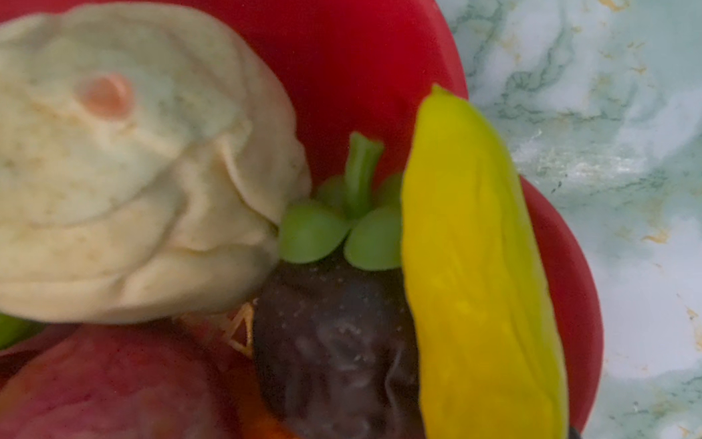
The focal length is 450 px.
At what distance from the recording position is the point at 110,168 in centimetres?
8.7

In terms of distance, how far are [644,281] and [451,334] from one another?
0.371 feet

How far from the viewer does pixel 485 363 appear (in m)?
0.07

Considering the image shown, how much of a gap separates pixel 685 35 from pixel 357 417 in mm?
149

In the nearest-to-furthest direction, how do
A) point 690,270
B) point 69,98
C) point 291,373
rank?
1. point 69,98
2. point 291,373
3. point 690,270

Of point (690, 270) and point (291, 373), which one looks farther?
point (690, 270)

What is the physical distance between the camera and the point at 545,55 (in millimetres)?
138

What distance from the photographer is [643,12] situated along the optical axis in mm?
127

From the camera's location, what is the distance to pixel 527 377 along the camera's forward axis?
0.07 metres

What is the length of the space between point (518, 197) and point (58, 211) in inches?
2.96

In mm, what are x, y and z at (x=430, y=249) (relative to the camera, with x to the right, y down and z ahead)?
(14, 5, 75)

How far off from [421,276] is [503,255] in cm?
1.4

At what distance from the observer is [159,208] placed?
93mm

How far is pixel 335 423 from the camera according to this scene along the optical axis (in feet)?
0.35

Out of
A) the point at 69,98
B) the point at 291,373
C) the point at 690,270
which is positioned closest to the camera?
the point at 69,98

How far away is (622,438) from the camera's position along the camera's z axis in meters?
0.15

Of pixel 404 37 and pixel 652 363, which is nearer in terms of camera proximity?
pixel 404 37

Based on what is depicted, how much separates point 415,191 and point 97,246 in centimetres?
5.5

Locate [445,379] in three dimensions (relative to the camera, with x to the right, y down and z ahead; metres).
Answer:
(0.015, 0.024, 0.071)

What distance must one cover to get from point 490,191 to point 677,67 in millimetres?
112

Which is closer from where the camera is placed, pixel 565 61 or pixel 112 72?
pixel 112 72

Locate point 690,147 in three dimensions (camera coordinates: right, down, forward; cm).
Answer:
(11.7, -2.3, 13.0)

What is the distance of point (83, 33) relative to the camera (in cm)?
9.1
